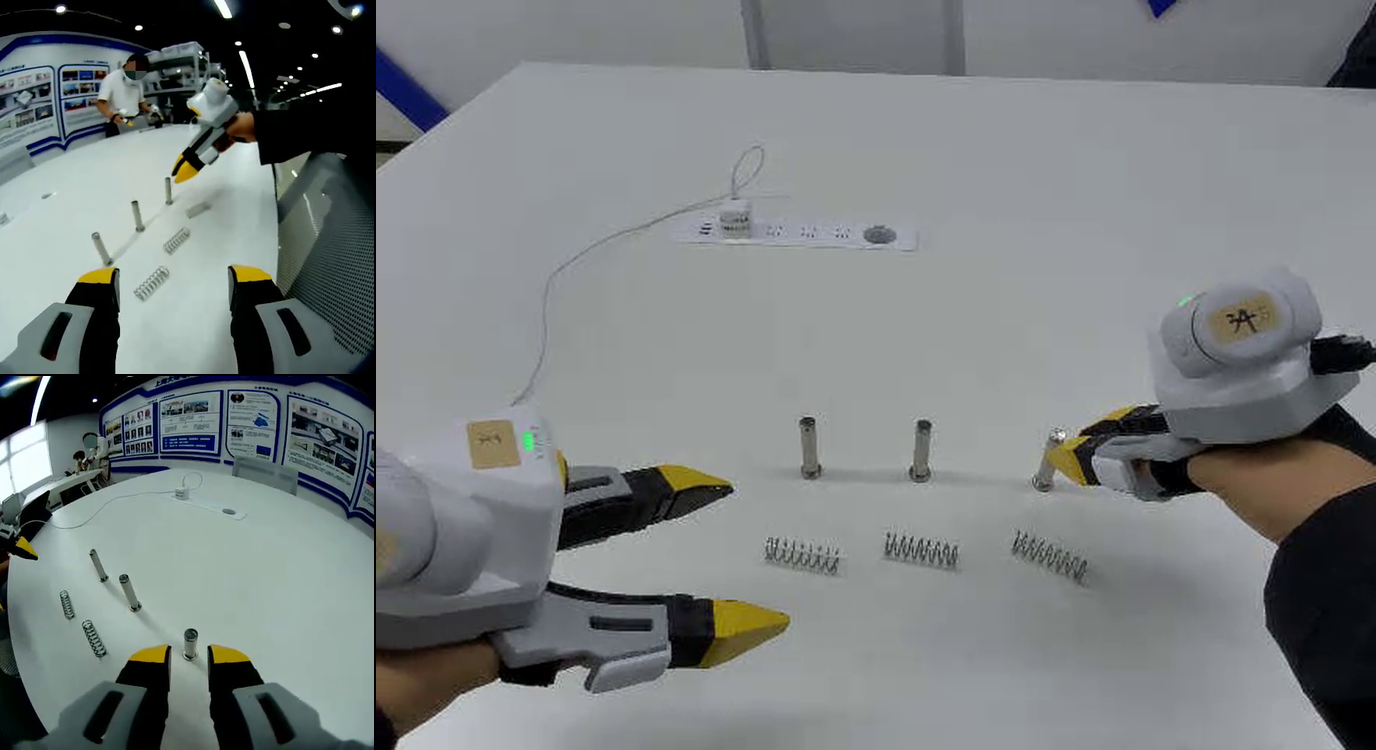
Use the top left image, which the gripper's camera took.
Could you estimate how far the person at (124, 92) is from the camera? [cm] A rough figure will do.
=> 126
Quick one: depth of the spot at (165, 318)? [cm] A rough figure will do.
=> 14
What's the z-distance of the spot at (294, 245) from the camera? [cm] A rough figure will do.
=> 24
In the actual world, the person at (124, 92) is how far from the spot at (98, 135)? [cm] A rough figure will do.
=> 125
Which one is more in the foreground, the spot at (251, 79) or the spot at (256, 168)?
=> spot at (256, 168)
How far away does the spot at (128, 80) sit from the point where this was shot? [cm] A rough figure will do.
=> 123
